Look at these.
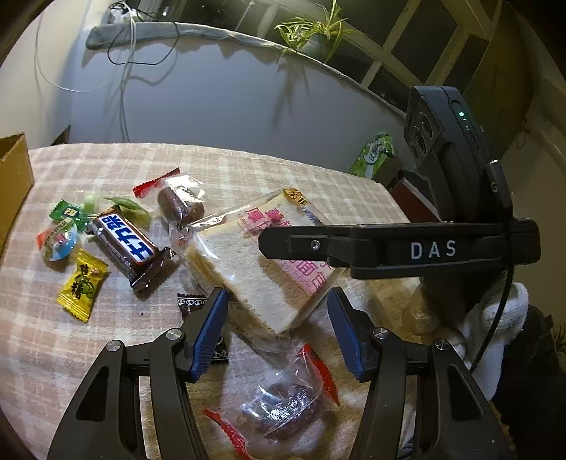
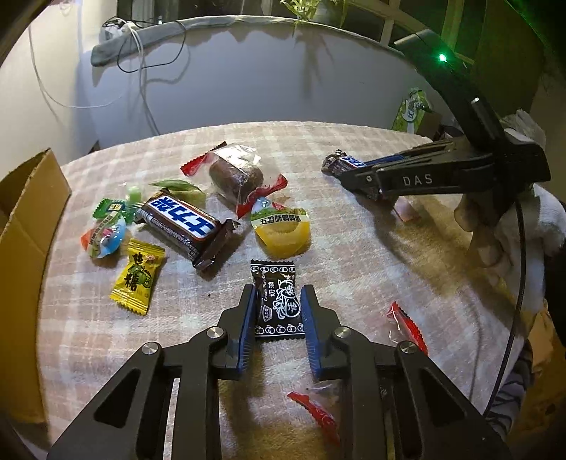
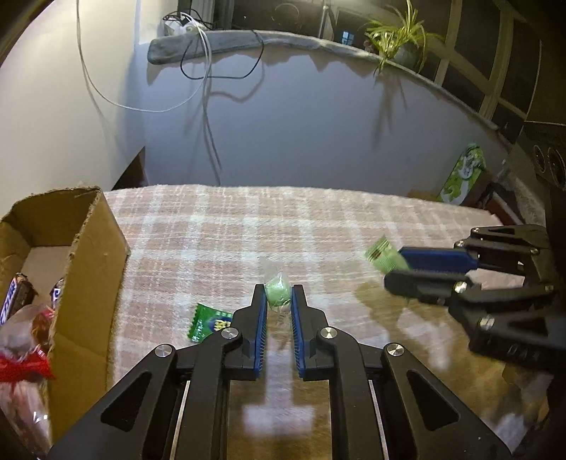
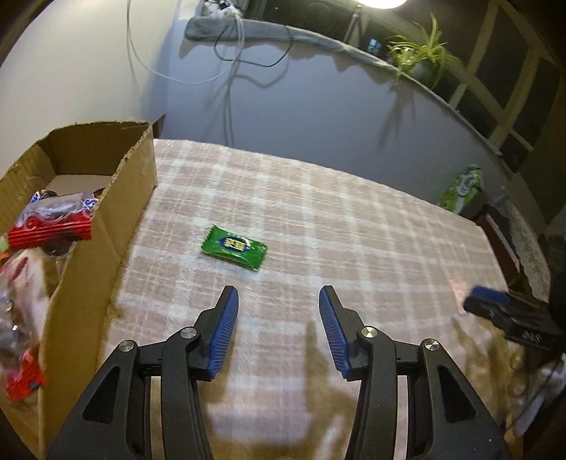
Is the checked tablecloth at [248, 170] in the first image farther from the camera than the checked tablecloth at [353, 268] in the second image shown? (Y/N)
Y

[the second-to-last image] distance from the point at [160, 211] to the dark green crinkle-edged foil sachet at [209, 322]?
about 4.7 inches

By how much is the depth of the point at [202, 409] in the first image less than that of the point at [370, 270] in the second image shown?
2.2 inches

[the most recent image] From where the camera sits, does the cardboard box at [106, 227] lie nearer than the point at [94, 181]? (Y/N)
Y

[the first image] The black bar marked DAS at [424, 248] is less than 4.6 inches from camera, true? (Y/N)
Y

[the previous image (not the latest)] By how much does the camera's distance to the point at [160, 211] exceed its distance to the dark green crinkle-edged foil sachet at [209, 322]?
about 2.4 inches

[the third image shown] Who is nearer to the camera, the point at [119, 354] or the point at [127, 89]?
the point at [119, 354]

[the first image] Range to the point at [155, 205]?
about 7.2 inches

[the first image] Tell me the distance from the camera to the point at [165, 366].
about 2.1 inches

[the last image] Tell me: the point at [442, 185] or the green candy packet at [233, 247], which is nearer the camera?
the green candy packet at [233, 247]

